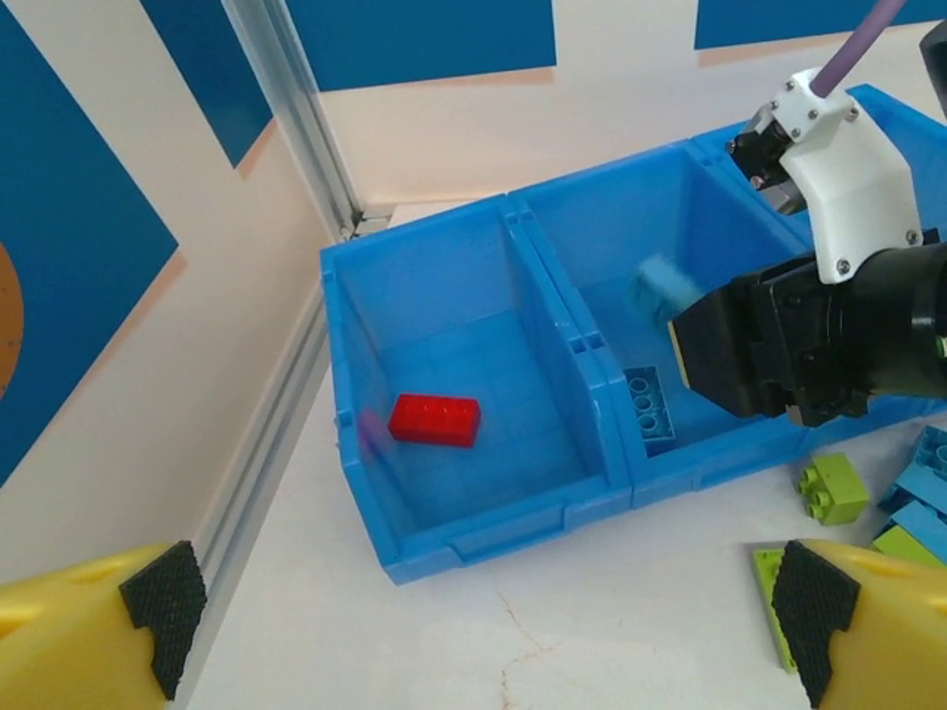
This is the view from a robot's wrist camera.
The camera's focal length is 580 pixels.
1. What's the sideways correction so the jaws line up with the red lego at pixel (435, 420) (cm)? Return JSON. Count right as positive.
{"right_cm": -3.2}
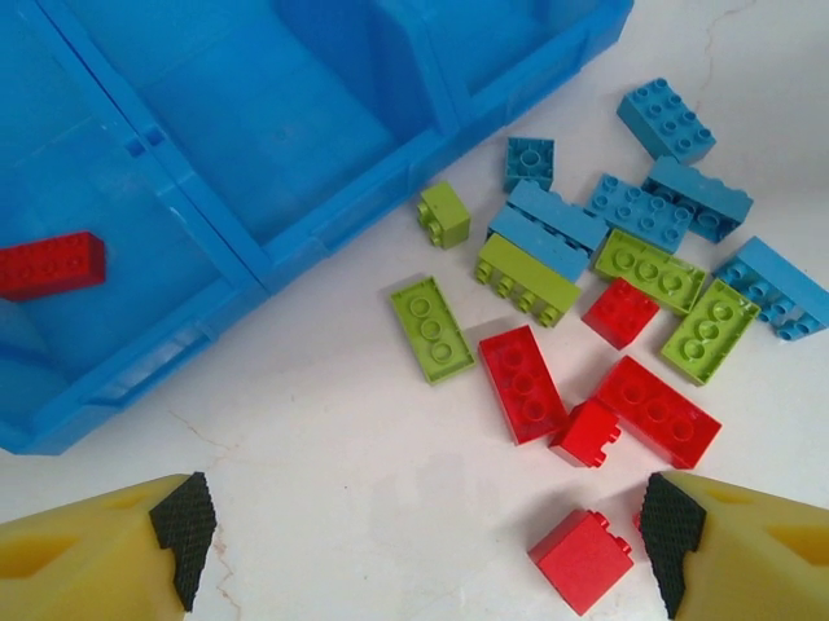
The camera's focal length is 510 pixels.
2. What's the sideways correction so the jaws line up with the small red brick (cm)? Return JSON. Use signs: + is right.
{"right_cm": 8.2}
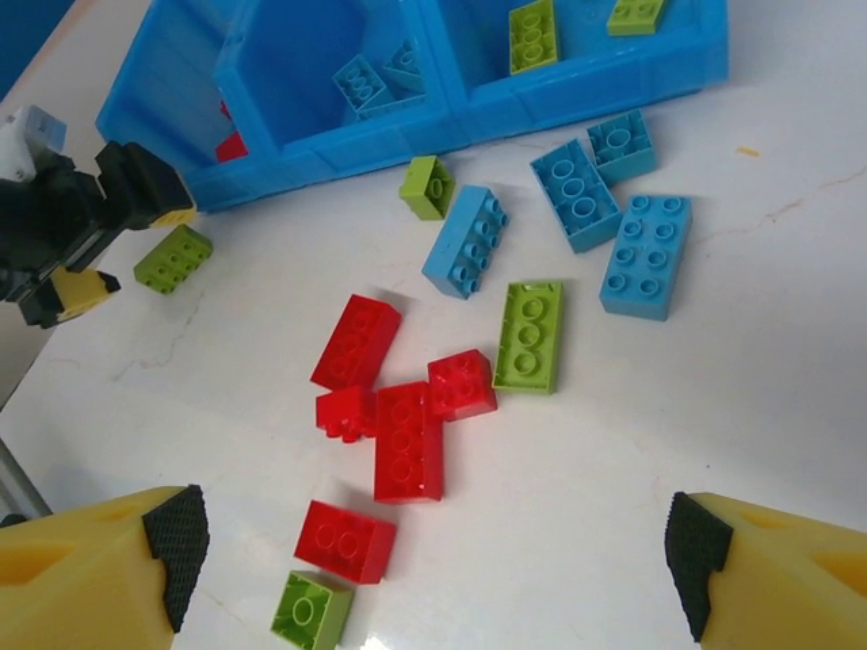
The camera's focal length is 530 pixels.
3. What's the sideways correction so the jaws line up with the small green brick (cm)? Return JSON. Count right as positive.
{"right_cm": -6.8}
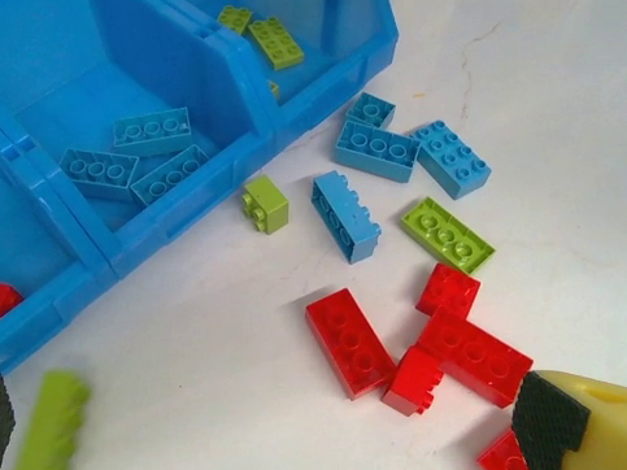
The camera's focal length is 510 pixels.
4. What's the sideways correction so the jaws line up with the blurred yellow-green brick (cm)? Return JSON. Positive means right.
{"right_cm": -12.2}
